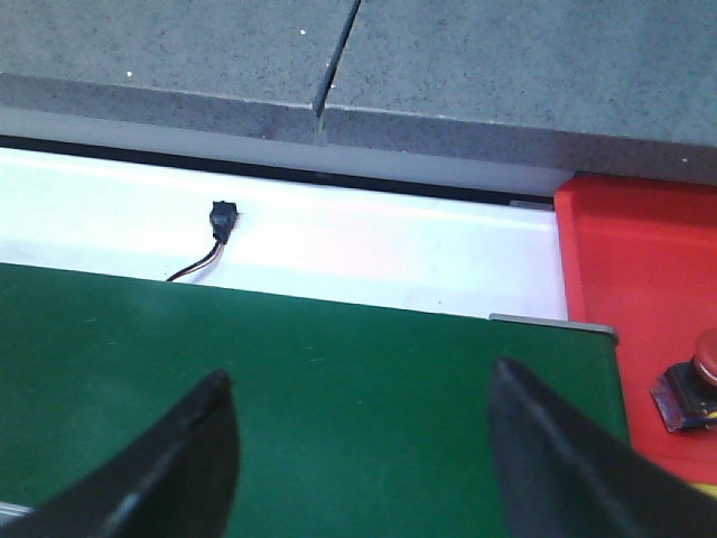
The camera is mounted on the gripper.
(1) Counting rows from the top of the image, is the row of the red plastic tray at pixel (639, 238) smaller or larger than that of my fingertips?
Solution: Smaller.
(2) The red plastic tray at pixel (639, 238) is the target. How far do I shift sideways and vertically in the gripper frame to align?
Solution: Right 23.9 centimetres, then down 8.3 centimetres.
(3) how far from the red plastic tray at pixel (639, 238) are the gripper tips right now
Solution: 43.8 centimetres.
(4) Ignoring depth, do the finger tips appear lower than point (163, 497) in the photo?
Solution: No.
